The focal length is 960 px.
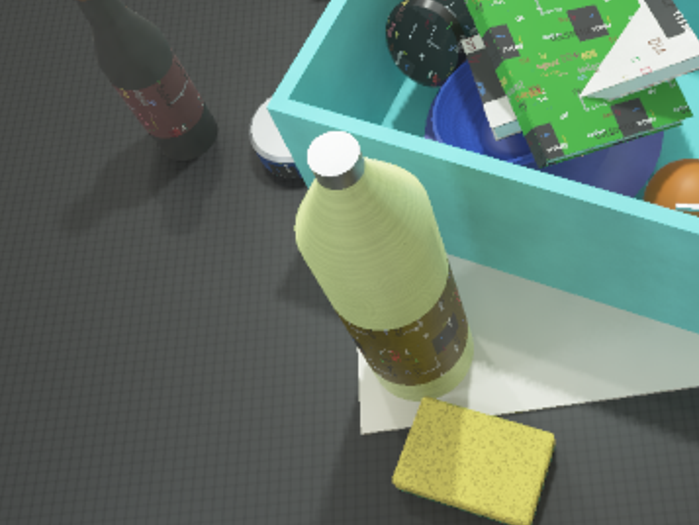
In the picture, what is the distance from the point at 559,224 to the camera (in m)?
0.705

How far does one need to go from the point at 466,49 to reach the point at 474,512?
37.2 cm

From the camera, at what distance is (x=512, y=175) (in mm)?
677

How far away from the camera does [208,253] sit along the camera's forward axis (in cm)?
91.3

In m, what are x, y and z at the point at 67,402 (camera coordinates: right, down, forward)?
(-0.236, 0.118, 0.878)

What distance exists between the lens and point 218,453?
32.45 inches

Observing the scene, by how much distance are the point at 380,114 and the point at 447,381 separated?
281 mm

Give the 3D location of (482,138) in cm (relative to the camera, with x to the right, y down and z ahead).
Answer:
(11.3, -10.6, 80.7)

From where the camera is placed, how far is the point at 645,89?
725mm

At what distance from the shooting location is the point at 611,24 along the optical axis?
0.735 meters

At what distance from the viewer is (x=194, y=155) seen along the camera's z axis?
3.161ft

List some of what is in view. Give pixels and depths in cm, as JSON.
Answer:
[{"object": "book", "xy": [555, 24], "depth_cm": 72.2}, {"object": "sponge", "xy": [474, 463], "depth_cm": 74.0}, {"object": "bottle", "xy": [141, 65], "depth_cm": 84.5}]

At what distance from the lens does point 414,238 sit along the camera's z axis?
1.945ft
